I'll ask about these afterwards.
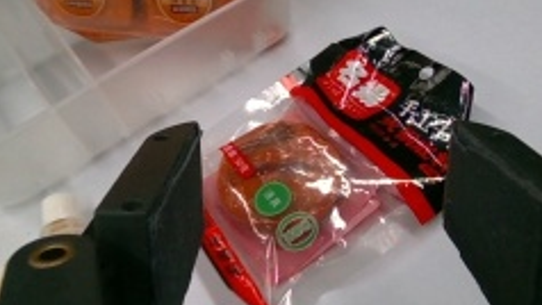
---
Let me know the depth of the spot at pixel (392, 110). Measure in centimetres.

25.3

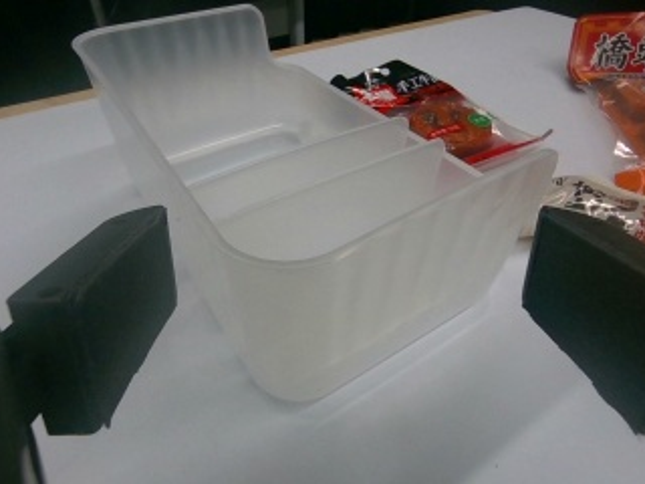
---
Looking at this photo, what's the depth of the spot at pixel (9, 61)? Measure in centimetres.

172.7

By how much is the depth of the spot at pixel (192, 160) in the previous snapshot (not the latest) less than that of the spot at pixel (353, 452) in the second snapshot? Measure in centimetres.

7.3

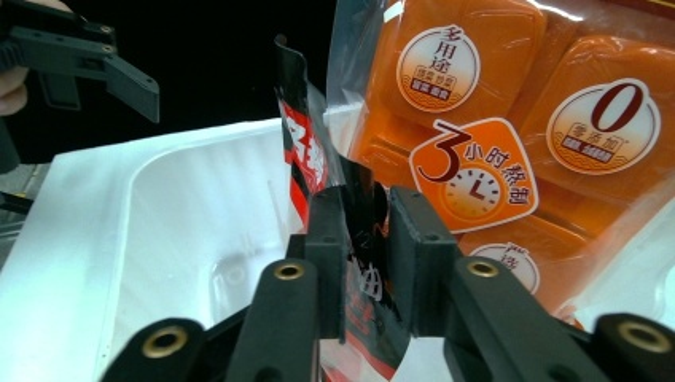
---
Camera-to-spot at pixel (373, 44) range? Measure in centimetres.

16.0

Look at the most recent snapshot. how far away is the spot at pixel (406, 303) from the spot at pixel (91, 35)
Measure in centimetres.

25.6

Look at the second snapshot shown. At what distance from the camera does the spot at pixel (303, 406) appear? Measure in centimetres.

17.9

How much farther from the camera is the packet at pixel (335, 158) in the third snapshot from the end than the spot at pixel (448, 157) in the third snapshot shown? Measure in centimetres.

7.1

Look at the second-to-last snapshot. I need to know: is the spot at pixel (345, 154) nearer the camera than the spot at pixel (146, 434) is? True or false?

false

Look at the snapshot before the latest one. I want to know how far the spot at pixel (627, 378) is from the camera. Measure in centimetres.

7.6

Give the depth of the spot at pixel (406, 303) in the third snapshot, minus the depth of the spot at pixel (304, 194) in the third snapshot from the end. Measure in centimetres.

-14.0

